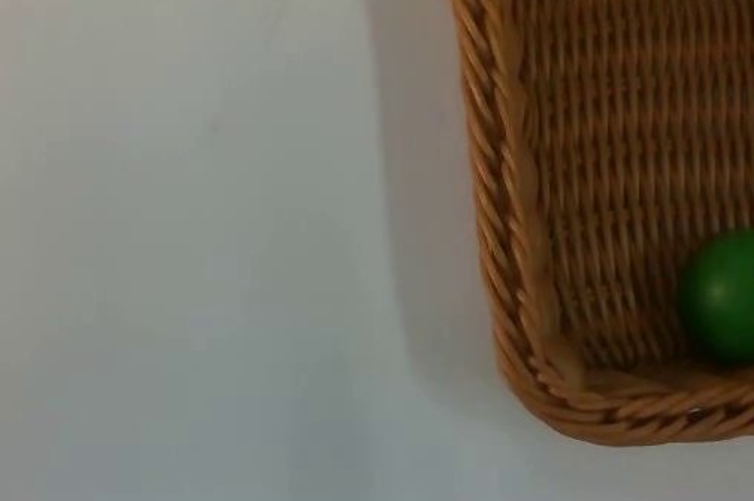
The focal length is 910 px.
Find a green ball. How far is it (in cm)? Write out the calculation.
Location: (732, 292)
Edges: (732, 233), (732, 363)
Size in pixels = 363 - 233 = 130 px
Real size: about 4.2 cm
Distance = focal length * real size / size in pixels = 910 * 4.2 / 130 = 29.4 cm
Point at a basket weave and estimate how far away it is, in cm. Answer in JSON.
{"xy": [626, 88], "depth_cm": 34.4}
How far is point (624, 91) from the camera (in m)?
0.34
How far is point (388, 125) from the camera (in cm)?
35.0
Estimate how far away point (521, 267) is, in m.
0.28
